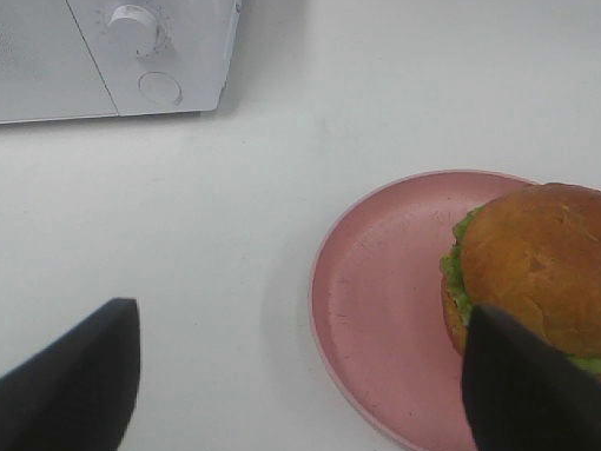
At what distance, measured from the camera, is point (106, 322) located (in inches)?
4.03

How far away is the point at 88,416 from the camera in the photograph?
0.093 m

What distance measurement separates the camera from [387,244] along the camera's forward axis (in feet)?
1.391

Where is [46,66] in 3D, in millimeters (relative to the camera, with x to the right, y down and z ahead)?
(-214, -135, 497)

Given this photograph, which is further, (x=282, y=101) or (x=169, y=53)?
(x=282, y=101)

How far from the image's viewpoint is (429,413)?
34.4 centimetres

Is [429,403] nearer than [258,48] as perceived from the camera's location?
Yes

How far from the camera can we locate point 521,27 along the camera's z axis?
1.877ft

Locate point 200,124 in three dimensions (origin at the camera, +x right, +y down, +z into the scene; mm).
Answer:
(-92, -94, 540)

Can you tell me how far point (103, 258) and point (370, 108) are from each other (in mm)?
259

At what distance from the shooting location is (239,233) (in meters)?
0.451

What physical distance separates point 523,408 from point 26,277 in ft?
1.415

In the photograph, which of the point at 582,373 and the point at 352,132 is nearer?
the point at 582,373

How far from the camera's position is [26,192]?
51.3cm

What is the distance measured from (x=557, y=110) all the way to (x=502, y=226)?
235 millimetres

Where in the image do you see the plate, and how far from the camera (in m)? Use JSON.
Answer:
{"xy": [383, 294], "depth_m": 0.398}

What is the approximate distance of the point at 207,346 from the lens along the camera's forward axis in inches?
15.52

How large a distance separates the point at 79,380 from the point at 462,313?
27.1 centimetres

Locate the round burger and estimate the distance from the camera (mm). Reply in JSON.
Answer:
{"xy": [560, 271], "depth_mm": 284}
